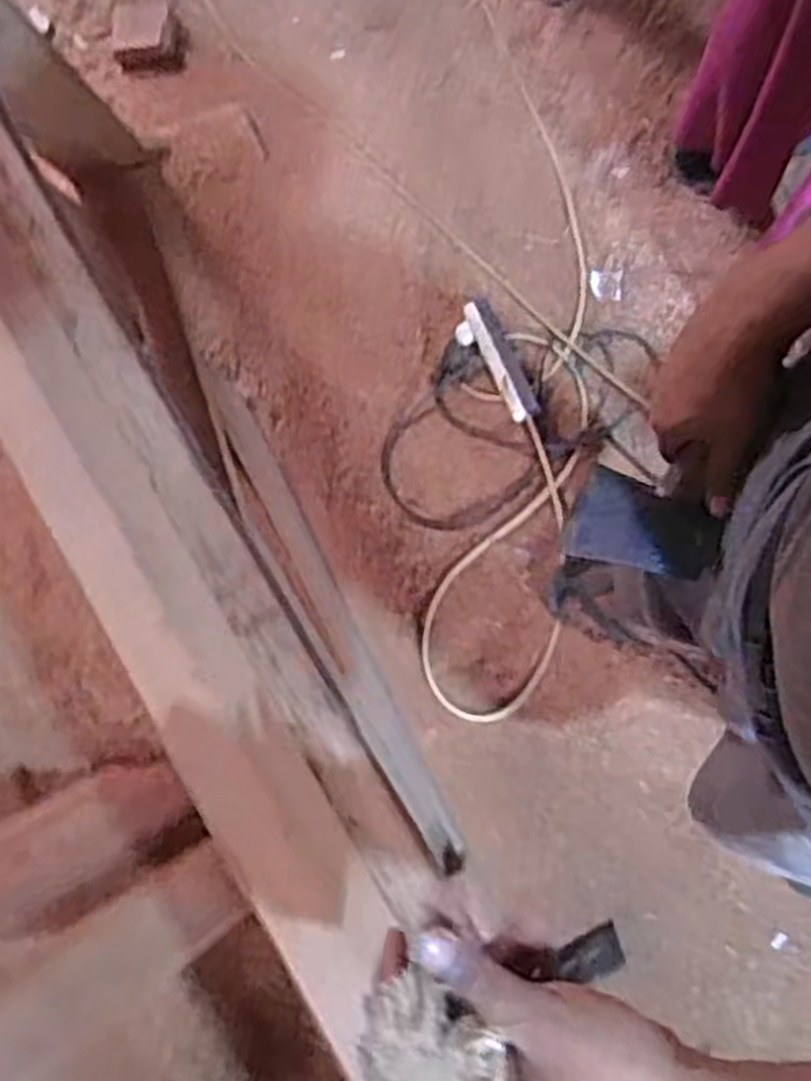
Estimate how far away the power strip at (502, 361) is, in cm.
148.8
